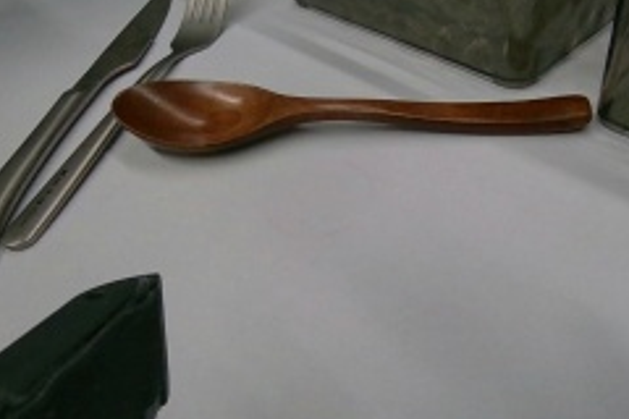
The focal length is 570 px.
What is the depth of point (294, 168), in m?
0.212
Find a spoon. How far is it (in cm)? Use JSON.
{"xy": [195, 116], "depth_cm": 21.9}
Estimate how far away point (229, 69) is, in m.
0.265
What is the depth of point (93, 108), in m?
0.256
